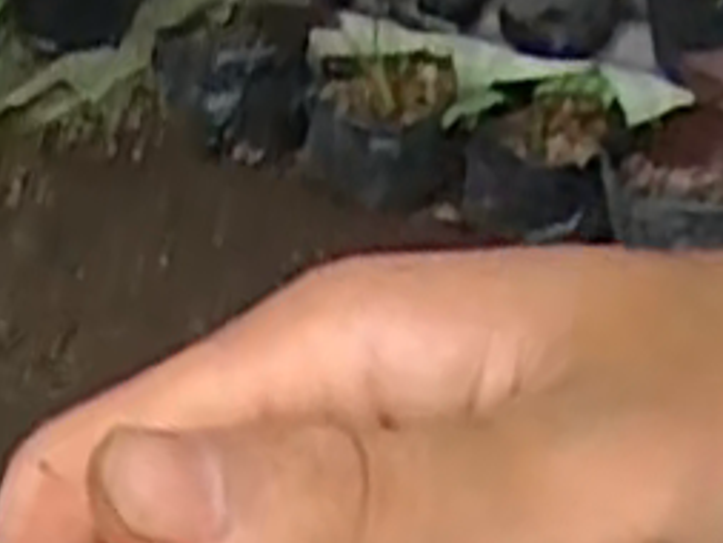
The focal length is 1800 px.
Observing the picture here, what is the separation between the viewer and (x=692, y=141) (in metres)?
1.12

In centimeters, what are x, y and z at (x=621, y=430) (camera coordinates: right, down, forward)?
(3.1, 1.9, 21.5)

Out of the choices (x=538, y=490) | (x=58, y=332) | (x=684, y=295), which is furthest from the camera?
(x=58, y=332)

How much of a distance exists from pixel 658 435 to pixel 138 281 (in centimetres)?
112.8

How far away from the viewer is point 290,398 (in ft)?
0.73

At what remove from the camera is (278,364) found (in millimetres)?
225

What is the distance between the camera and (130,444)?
0.20 m

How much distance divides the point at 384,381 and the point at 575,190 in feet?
3.21

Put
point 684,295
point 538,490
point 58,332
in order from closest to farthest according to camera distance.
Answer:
1. point 538,490
2. point 684,295
3. point 58,332

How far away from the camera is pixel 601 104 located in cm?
116.2

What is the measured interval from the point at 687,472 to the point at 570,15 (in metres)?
1.12

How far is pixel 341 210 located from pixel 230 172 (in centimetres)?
8.6

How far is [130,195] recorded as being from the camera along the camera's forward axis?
1.31 m

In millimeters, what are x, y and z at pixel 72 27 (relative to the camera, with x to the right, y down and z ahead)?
(-217, -184, 1355)

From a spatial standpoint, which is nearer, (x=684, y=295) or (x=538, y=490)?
(x=538, y=490)

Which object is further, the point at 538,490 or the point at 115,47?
the point at 115,47

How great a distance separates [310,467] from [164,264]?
112.2cm

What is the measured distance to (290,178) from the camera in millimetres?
1321

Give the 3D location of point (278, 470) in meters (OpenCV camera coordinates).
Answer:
(-0.009, 0.023, 0.205)

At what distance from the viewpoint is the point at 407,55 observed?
1.30m

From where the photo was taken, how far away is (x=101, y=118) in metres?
1.37

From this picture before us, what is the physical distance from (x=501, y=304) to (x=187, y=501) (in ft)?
0.17
